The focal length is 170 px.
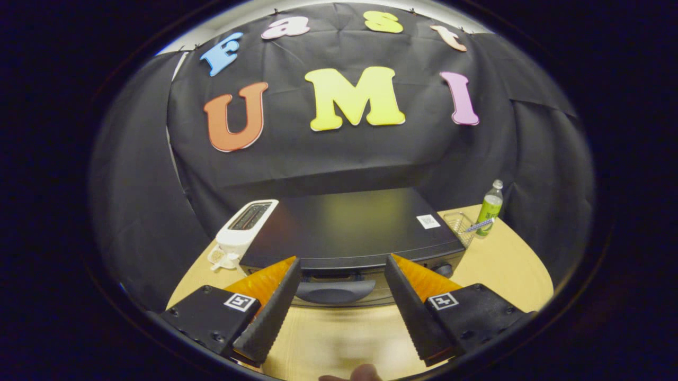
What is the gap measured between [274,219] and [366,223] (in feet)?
0.56

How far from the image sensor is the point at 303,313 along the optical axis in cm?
25.8

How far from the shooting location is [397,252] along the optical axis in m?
0.20

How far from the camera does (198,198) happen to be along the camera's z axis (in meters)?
0.62

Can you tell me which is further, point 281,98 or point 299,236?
point 281,98

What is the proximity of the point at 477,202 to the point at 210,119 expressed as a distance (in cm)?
144.4

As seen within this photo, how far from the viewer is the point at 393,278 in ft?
0.37

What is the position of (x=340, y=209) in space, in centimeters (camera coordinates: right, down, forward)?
(-0.7, 3.8, 33.3)

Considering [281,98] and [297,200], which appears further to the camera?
[281,98]

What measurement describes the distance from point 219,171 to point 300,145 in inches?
15.77

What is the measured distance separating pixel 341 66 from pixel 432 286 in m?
0.80

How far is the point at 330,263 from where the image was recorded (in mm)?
193

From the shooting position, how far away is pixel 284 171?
0.63 m

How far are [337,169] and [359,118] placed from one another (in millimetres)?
242

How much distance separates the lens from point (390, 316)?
23.7 cm

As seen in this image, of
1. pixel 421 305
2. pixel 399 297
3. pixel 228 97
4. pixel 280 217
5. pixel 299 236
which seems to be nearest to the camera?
pixel 421 305

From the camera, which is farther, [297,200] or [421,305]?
[297,200]

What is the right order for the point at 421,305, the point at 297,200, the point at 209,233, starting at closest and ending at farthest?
1. the point at 421,305
2. the point at 297,200
3. the point at 209,233

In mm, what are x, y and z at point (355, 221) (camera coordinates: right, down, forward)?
(19, 56, 285)

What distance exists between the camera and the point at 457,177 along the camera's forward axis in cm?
68.1

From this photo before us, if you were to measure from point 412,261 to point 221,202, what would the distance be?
0.82 meters

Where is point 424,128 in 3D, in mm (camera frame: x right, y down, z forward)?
(334, -305, 603)

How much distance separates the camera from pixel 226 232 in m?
0.31
